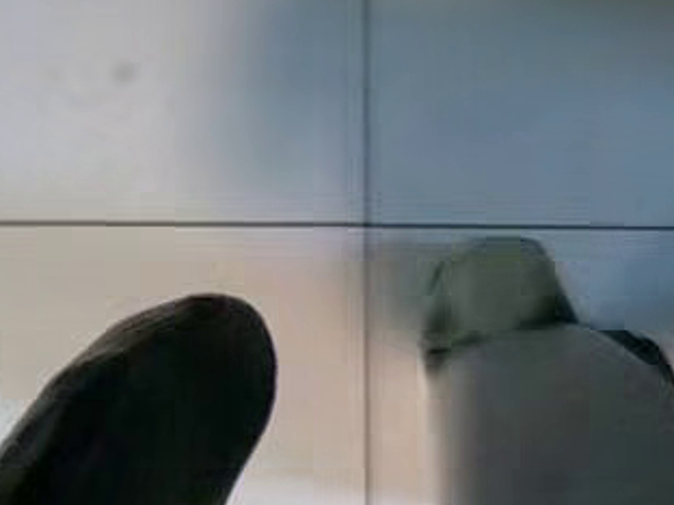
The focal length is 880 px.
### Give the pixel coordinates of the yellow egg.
Not in view.

